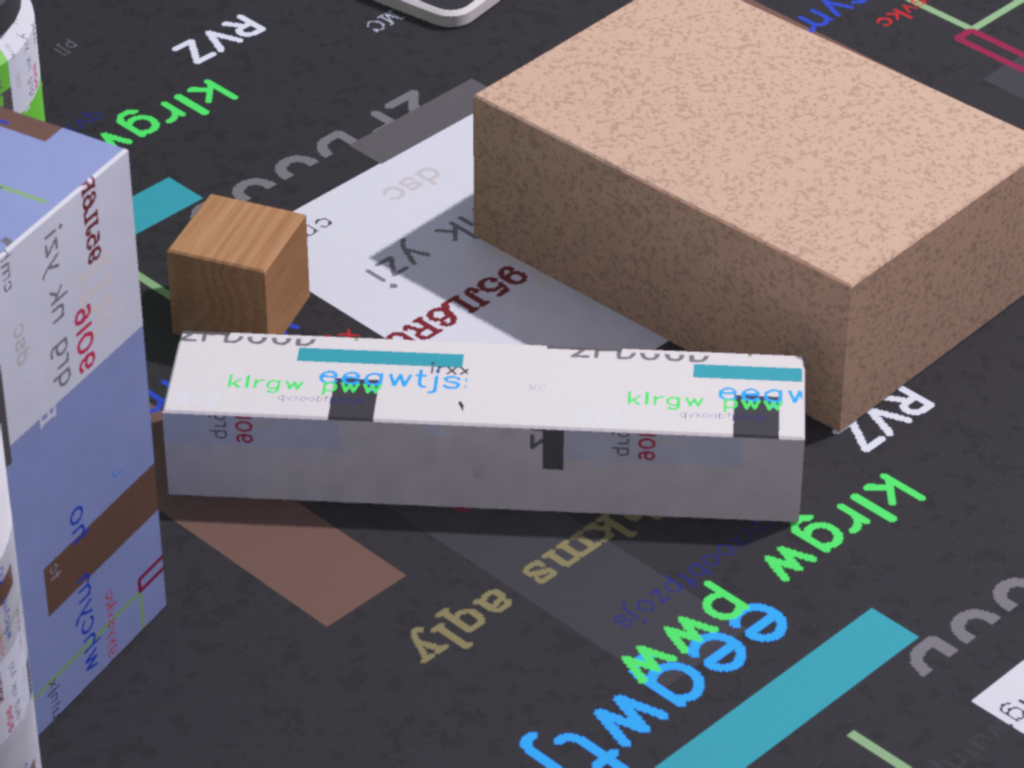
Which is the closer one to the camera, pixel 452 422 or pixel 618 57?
pixel 452 422

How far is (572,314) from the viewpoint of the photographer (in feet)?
3.940

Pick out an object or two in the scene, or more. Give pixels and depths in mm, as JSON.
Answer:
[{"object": "cube", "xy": [238, 269], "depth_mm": 1162}]

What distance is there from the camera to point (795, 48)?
122.3cm

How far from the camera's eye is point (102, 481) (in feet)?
3.334

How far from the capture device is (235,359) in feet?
3.676

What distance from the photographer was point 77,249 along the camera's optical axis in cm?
96.2

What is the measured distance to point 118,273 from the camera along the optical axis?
3.236 feet

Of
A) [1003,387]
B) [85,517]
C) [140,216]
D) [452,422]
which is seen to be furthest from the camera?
[140,216]

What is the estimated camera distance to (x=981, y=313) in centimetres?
119.0

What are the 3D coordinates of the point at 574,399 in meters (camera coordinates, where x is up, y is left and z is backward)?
(-0.005, -0.020, -1.104)

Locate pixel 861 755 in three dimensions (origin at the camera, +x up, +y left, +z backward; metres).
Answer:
(-0.113, -0.106, -1.025)

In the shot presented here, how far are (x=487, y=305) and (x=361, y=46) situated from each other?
0.180m

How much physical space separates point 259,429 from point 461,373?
0.228 ft

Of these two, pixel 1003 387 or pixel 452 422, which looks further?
pixel 1003 387

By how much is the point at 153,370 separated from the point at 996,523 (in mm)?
296

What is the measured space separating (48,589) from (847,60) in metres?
0.378

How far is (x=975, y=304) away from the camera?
118.3cm
